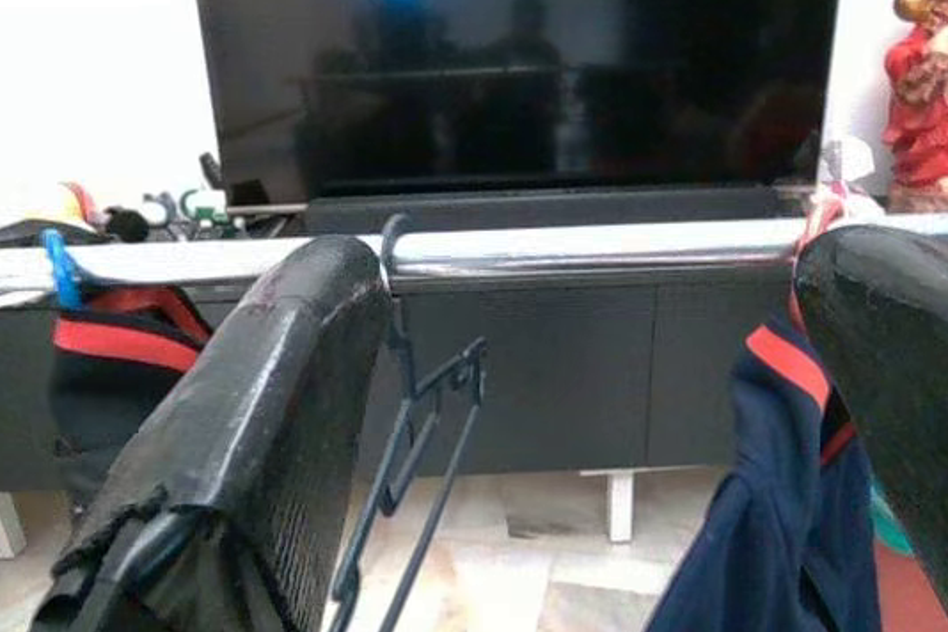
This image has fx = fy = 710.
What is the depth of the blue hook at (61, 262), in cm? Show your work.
True size ≈ 3.8 cm
Edge pixels: (52, 229), (74, 308)
Apparent size = √((74 - 52)² + (308 - 229)²) = 82 px
Depth = focal length · true size / apparent size = 710 · 3.8 / 82 = 32.9 cm
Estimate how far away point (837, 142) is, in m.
1.206
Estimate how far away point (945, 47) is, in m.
1.126
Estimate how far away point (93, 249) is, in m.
0.359
